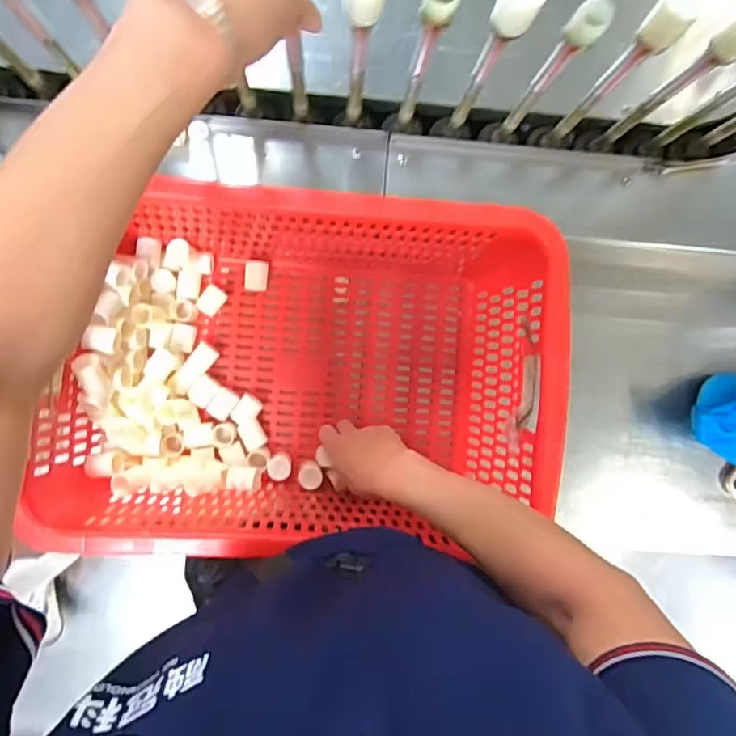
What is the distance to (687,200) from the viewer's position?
1.960 ft

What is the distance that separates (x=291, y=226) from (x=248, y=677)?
0.429m

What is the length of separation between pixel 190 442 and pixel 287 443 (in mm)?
119

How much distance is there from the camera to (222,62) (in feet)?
0.873

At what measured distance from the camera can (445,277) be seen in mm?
705

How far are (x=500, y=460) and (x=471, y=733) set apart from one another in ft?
1.413

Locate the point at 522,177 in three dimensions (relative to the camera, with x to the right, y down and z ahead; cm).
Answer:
(15.4, -19.2, 55.2)

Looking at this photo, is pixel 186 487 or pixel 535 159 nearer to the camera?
pixel 535 159

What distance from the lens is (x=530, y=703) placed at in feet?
0.754

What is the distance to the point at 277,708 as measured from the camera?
0.742ft

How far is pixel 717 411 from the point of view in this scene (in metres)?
0.687

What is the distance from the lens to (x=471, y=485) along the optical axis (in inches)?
20.18

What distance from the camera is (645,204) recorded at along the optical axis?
1.937 feet

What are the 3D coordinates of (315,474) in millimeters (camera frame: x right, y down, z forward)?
(-65, 128, 673)

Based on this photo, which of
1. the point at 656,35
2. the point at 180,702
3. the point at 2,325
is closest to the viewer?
the point at 180,702

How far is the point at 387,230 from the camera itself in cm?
56.0

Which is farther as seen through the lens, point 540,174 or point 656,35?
point 540,174

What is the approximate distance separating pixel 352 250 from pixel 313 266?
71mm

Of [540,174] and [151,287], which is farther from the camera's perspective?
[151,287]

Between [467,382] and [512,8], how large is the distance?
0.435 m

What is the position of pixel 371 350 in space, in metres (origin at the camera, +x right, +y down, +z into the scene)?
(0.004, -0.024, 0.708)

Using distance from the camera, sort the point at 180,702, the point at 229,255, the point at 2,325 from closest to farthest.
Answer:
the point at 180,702, the point at 2,325, the point at 229,255

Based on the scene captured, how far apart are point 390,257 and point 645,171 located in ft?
0.917
